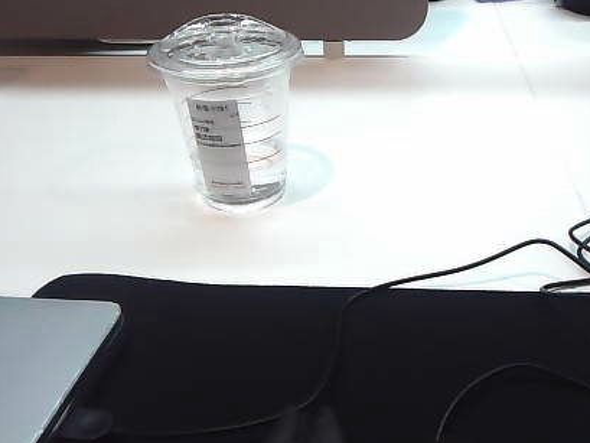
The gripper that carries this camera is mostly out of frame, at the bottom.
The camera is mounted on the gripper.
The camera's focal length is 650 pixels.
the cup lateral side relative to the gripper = left
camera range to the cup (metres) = 0.40
